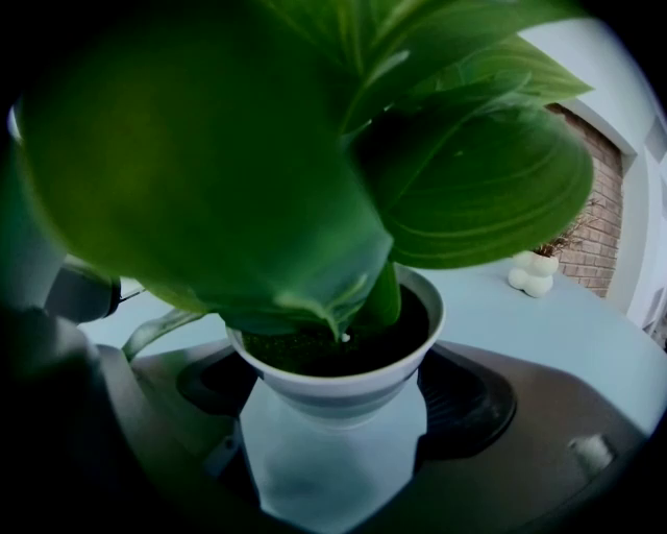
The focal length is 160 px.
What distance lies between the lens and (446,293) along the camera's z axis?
0.235 m

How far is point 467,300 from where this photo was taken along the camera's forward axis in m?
0.208
